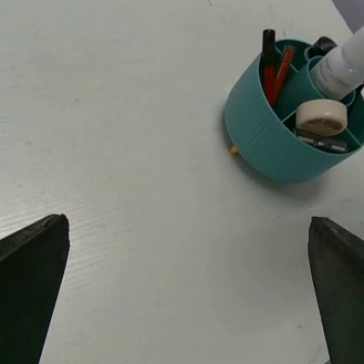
Input: The red-and-black pencils at (271,84) on the left side of the tool? Reply YES or NO.
Output: NO
Input: How far must you still advance to be level with the white bottle at (350,60)? Report lengths in millimetres. No need to be exact. Answer in a sentence.
Output: The along-axis distance from the fingertips to the white bottle at (350,60) works out to 255 mm.
Input: Give the lateral move that would center the gripper on the teal tub at (271,134). Report lengths in millimetres. No need to be exact. Answer in a sentence.
Output: The off-center distance of the teal tub at (271,134) from the gripper centerline is 73 mm right.
Input: fingertips to the red-and-black pencils at (271,84), forward component along the gripper's axis only? Report lengths in millimetres. No need to be exact. Answer in a sentence.
Output: Depth-wise, along the approach, the red-and-black pencils at (271,84) lie in front of the fingers by 273 mm.
Input: Do you know how far the fingertips are from the round peach compact at (321,114)? Report lengths in millimetres. No need to be exact. Answer in a sentence.
Output: The distance separating the round peach compact at (321,114) from the fingertips is 289 mm.
Input: Is the white bottle at (350,60) leftwards compared to the claw? Reply YES or NO.
Output: NO
Input: how far forward along the gripper's pointing direction is the teal tub at (271,134) relative to the finger tips
Report lengths in millimetres. No need to be exact. Answer in a sentence.
Output: Measured along the approach axis, the fingertips are short of the teal tub at (271,134) by 224 mm.
